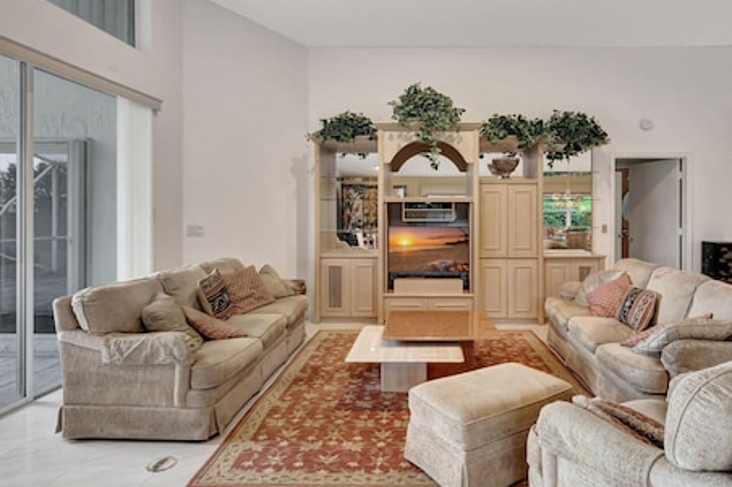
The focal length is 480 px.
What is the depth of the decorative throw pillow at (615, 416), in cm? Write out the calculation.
Opposite edges: (575, 395), (663, 444)
Physical size ~ 37.0 cm
Apparent size = sqrt((663 - 575)**2 + (444 - 395)**2) = 101 px
Distance from the camera = focal length * physical size / apparent size = 480 * 37.0 / 101 = 175.8 cm
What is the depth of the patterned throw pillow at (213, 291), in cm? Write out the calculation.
Opposite edges: (211, 270), (226, 319)
Physical size ~ 40.4 cm
Apparent size = sqrt((226 - 211)**2 + (319 - 270)**2) = 51 px
Distance from the camera = focal length * physical size / apparent size = 480 * 40.4 / 51 = 380.2 cm
